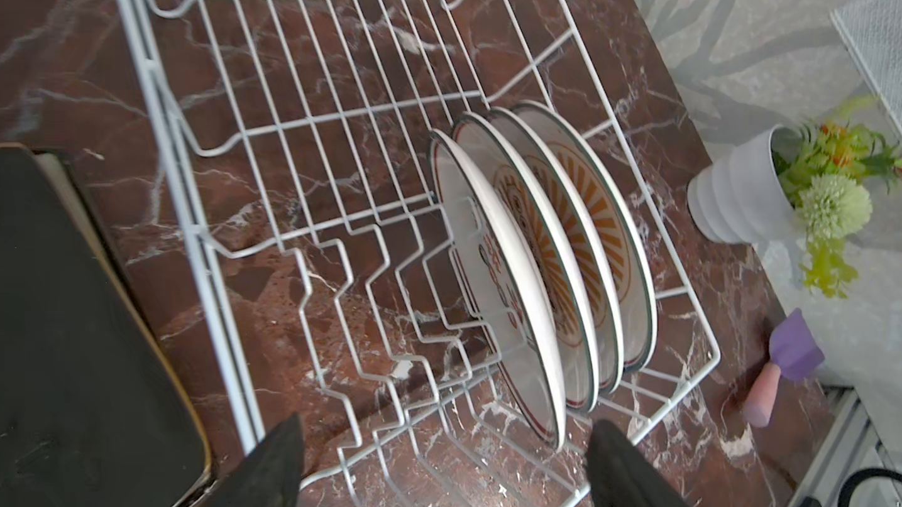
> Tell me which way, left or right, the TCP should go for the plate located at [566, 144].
I'd say right.
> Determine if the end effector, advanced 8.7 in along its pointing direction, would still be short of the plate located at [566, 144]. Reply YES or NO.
NO
